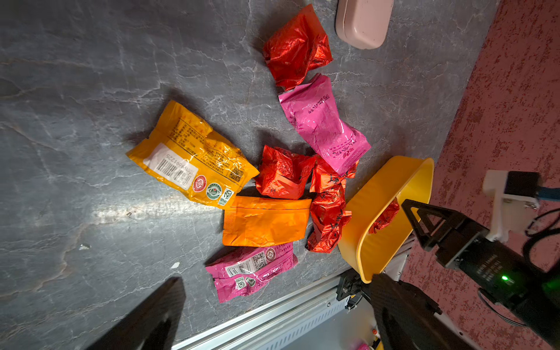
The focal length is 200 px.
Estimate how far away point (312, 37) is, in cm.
18.1
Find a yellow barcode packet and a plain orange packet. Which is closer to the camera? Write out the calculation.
Yellow barcode packet: pixel (193, 161), depth ≈ 16.2 cm
Plain orange packet: pixel (267, 224), depth ≈ 23.3 cm
Comparison: 16.2 < 23.3
Closer to the camera: yellow barcode packet
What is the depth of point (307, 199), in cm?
27.4
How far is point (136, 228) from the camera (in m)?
0.18
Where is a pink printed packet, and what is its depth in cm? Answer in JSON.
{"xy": [251, 269], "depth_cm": 23.4}
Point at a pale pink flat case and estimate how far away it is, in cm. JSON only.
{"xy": [363, 21], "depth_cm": 22.3}
